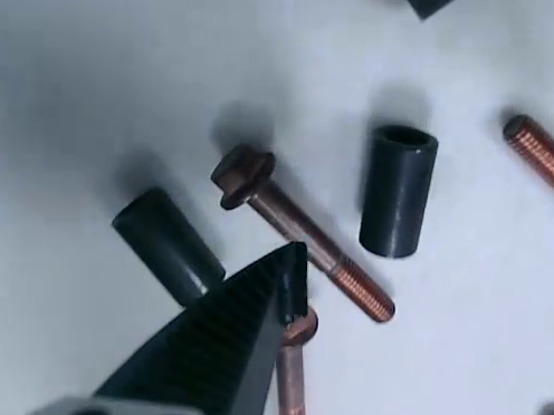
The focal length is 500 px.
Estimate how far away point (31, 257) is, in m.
0.158
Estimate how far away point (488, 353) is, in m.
0.173
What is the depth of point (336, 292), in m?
0.163
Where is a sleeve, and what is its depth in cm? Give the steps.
Pixel: (397, 190)
Edge pixels: (382, 255), (407, 126)
Apparent size = sqrt((407 - 382)^2 + (255 - 126)^2) = 131 px
Physical size ≈ 3.6 cm
Distance = focal length * physical size / apparent size = 500 * 3.6 / 131 = 13.7 cm
